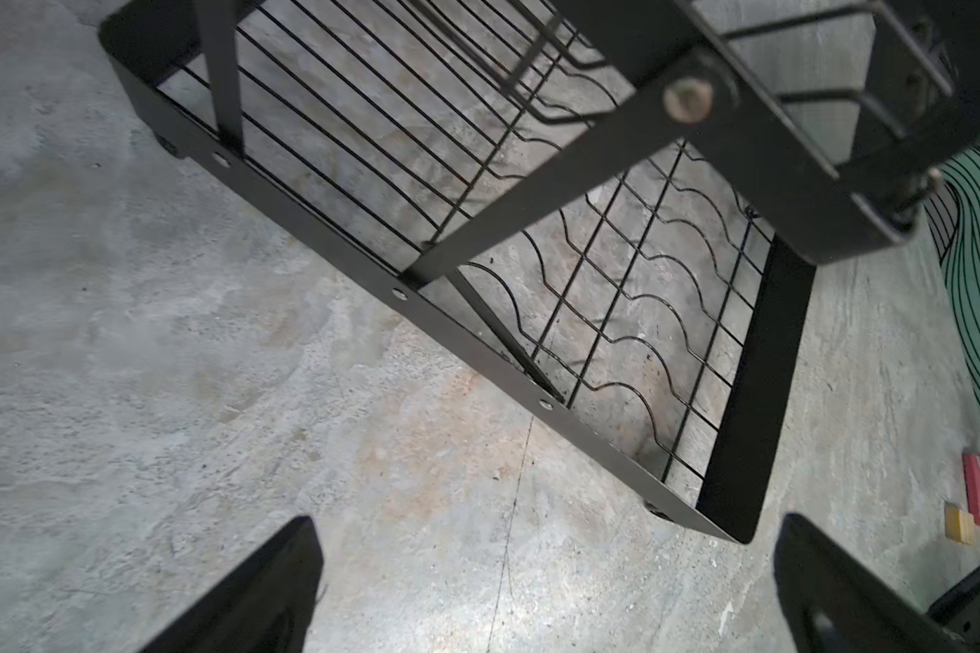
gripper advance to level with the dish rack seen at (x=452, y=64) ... 29.6 centimetres
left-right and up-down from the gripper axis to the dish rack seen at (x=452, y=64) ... left: 6.3 centimetres, up: 5.6 centimetres
